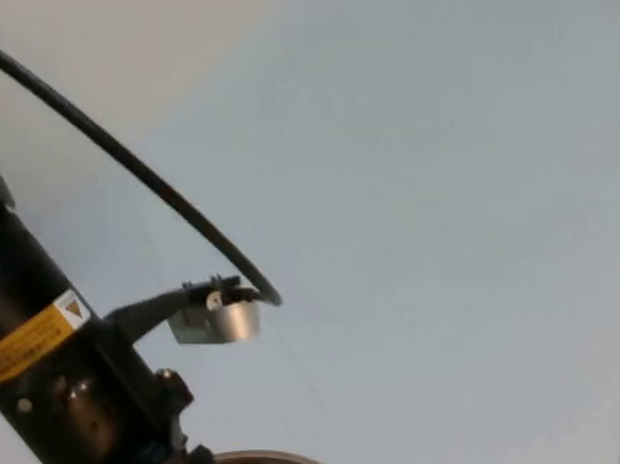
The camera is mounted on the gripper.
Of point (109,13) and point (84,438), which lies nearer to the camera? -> point (84,438)
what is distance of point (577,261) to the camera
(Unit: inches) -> 26.7
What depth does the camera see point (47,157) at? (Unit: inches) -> 28.6
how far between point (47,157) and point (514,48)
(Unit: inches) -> 15.2
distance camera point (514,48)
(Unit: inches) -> 27.4
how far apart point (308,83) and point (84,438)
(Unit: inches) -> 17.2
